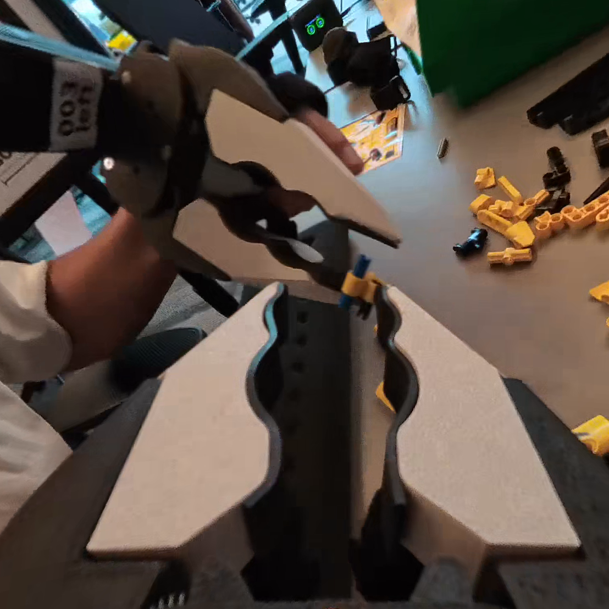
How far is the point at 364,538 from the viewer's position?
8.02 inches

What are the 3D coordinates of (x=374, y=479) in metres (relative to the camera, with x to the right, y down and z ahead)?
(0.037, 0.092, 0.222)

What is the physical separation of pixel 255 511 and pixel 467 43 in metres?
0.399

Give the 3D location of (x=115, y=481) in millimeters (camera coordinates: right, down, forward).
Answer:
(-30, 29, 73)

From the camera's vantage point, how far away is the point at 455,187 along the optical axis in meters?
0.337

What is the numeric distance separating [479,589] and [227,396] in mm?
56

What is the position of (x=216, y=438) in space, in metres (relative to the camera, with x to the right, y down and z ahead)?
(-0.015, 0.025, 0.080)

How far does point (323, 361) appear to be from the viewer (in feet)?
0.888

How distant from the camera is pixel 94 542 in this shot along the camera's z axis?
6.4cm

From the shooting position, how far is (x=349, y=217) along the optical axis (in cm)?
17.2

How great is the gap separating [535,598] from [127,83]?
24.7 centimetres

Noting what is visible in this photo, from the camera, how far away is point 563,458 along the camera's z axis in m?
0.071

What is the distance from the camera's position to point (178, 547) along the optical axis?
62 millimetres

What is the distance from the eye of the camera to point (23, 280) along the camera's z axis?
16.40 inches

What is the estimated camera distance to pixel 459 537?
0.061 metres
